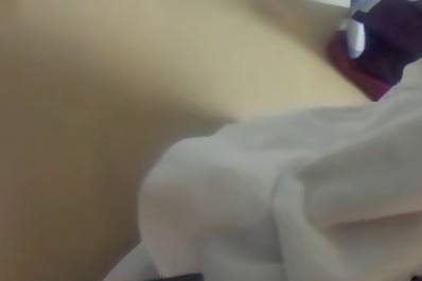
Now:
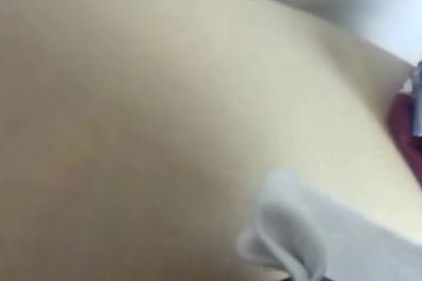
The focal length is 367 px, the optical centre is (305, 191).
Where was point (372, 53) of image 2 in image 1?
[308, 6]
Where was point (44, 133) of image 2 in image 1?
[47, 114]
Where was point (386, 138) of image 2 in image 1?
[328, 67]
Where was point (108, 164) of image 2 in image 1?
[96, 123]
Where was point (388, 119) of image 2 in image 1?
[327, 52]
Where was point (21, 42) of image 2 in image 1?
[19, 65]
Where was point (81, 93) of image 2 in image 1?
[68, 85]
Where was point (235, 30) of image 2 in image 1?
[175, 17]
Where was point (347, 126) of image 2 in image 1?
[286, 64]
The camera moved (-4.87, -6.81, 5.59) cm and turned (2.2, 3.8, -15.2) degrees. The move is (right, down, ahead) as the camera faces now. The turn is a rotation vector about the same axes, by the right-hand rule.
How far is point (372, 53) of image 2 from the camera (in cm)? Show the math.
Match in image 1: (308, 6)
Lens distortion: too large to triangulate
Depth by eye ≈ 43.1 cm
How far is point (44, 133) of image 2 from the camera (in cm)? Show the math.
Match in image 1: (47, 114)
Lens distortion: too large to triangulate
Depth by eye ≈ 15.1 cm
